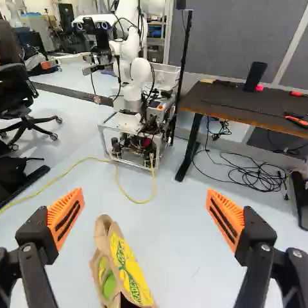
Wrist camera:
### Does the camera see pixel <25, 10> at a greater distance than the worktop at <235, 105>? Write 1 for yes and 0 for no.
1

### Work out which of pixel <227, 251> and pixel <174, 26> is closer to the camera.
pixel <227, 251>

### Depth comparison between pixel <115, 174> and pixel <127, 232>: which is farther?
pixel <115, 174>

### How far is the worktop at <235, 105> from pixel <159, 251>? Report lengths in inches.
around 37.2 inches

